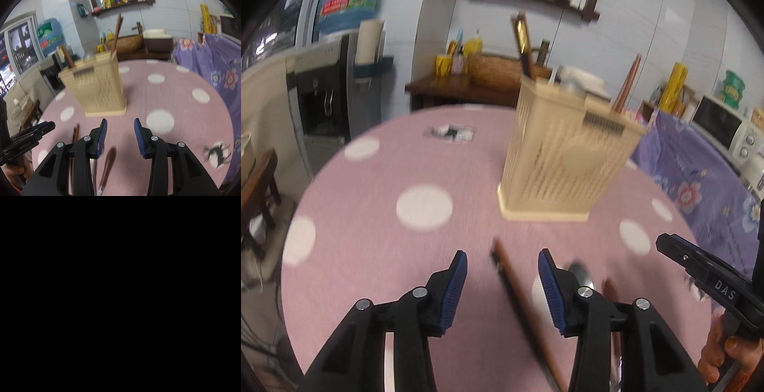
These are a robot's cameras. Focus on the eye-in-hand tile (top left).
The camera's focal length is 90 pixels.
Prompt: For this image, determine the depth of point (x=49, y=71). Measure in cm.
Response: Around 74.1 centimeters.

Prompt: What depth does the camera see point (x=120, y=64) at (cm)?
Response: Around 55.3 centimeters.

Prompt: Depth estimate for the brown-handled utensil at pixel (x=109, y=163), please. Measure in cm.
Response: Around 15.9 centimeters.

